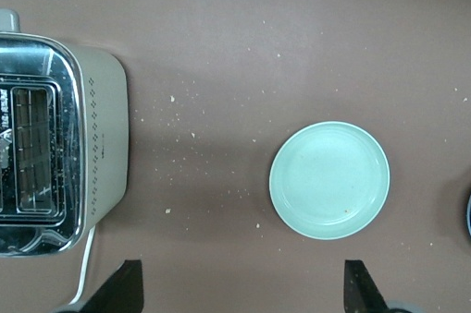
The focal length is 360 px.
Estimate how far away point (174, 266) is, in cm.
60.6
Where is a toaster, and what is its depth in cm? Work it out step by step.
Pixel: (48, 98)
Edge pixels: (48, 38), (48, 254)
Apparent size = 254 - 38 = 216 px
Real size ≈ 24.0 cm
Distance = focal length * real size / apparent size = 360 * 24.0 / 216 = 40.0 cm
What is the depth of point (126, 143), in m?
0.55
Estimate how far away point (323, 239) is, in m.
0.60
